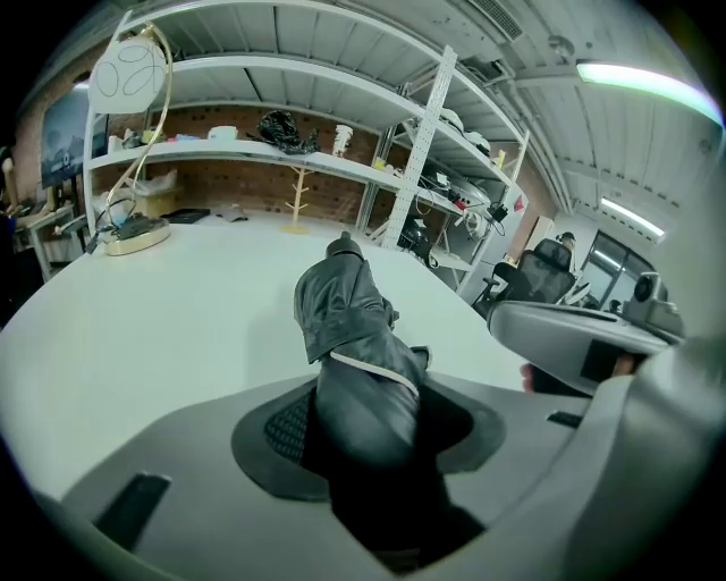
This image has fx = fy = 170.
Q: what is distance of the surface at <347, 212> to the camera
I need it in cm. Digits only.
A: 143.6
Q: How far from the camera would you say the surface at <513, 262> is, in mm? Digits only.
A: 2444
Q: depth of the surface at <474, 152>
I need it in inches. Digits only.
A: 32.6
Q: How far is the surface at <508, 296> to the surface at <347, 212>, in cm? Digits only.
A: 160.9
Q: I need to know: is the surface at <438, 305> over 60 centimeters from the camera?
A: no
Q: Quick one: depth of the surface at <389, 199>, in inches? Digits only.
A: 57.6
